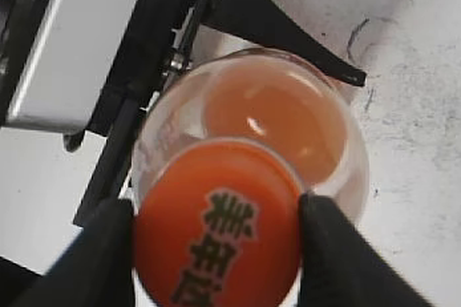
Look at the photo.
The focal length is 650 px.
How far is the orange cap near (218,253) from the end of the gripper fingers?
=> Roughly 13 mm.
